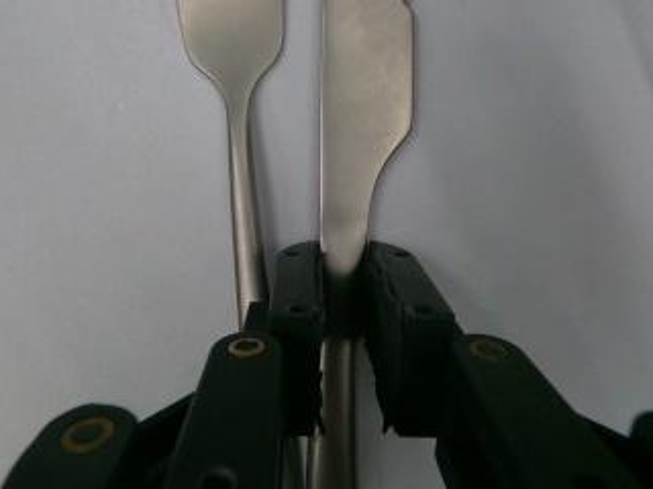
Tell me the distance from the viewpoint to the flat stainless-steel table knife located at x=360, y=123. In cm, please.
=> 10.2
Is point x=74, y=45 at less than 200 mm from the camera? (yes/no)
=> yes
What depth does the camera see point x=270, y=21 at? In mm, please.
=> 97
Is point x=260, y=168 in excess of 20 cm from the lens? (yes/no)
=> no
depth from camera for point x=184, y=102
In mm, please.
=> 99
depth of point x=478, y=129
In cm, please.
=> 10.4
